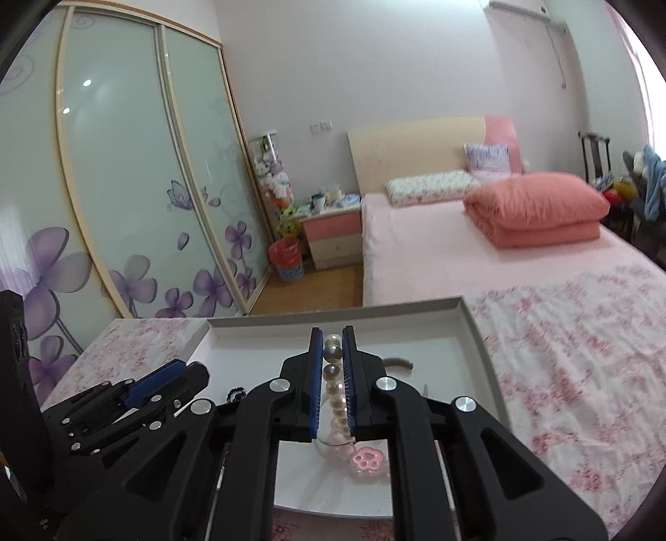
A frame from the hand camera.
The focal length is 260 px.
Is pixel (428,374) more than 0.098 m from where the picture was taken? yep
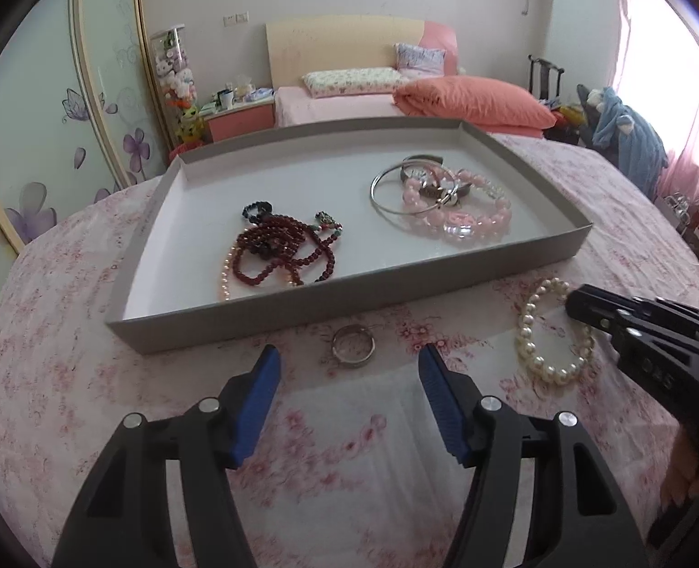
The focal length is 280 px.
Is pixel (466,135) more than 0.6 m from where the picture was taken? nope
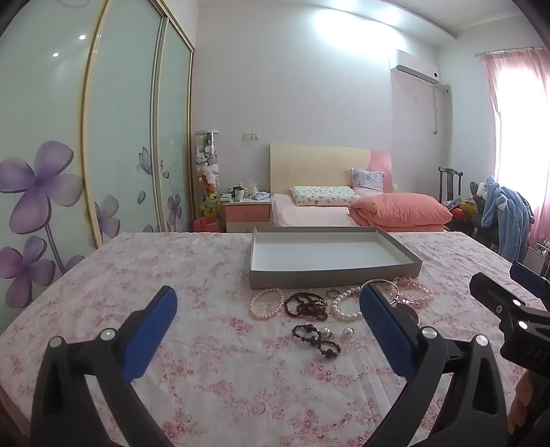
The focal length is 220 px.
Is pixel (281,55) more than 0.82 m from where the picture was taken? yep
